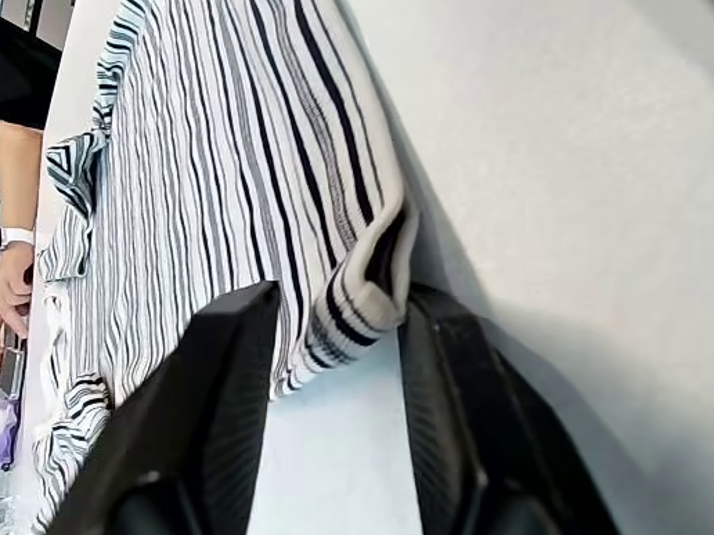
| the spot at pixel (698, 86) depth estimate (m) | 0.065 |
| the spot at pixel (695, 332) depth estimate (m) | 0.063 |
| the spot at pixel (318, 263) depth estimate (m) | 0.118 |
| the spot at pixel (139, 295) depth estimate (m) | 0.243 |
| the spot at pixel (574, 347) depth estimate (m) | 0.072 |
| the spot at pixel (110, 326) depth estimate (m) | 0.285 |
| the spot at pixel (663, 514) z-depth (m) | 0.063 |
